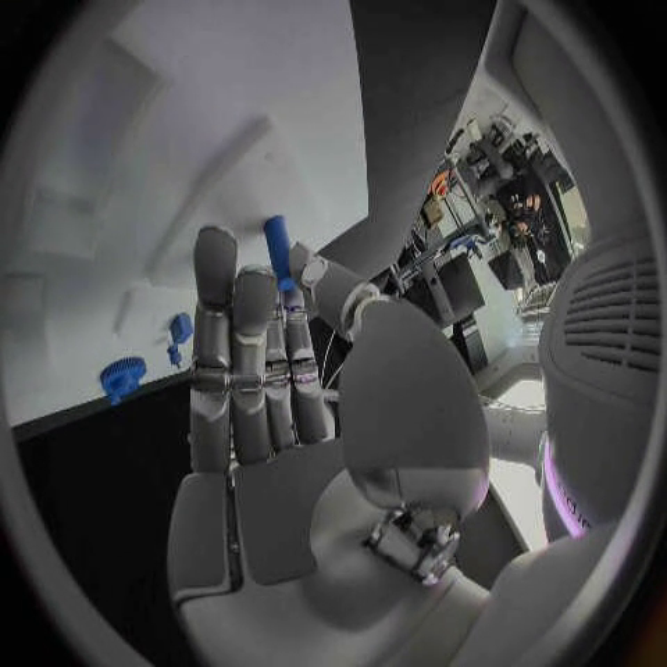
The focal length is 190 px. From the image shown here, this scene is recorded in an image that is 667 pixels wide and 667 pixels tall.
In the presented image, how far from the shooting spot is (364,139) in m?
0.103

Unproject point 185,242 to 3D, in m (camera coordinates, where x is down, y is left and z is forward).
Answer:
(-0.045, 0.088, 0.091)

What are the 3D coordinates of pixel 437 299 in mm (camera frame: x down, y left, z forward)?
(-174, -700, 1078)

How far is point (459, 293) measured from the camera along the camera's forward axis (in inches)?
39.77

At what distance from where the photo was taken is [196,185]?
6.8 centimetres

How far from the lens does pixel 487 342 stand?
2.636m

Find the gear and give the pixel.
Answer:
(122,377)

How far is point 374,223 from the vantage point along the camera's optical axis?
0.817ft

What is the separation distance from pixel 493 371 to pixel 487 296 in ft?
3.445

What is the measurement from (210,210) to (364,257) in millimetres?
332

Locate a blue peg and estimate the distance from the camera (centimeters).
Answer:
(277, 241), 11.9 centimeters

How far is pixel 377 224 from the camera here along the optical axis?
257mm

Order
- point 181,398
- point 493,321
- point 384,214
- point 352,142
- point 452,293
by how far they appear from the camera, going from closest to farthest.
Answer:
1. point 352,142
2. point 384,214
3. point 181,398
4. point 452,293
5. point 493,321

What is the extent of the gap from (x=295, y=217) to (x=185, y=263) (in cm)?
9.0

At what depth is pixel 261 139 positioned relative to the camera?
71 mm

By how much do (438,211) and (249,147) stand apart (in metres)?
1.356

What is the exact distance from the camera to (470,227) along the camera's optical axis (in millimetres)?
827

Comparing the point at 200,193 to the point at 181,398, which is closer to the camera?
the point at 200,193

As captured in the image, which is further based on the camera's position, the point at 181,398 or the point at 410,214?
the point at 181,398
